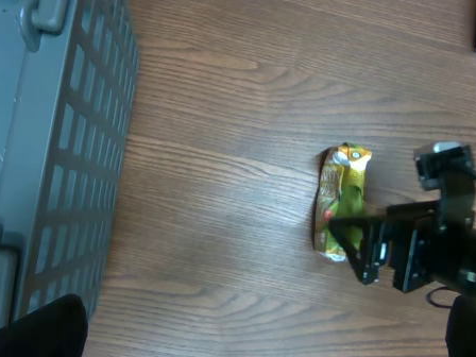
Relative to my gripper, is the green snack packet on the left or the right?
Right, no doubt.
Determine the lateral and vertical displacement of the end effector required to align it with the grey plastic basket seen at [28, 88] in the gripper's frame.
Jog 4.6 inches to the left and 1.7 inches up.
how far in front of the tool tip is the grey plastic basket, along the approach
4.2 inches forward.
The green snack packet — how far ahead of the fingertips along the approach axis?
That'd be 10.9 inches.
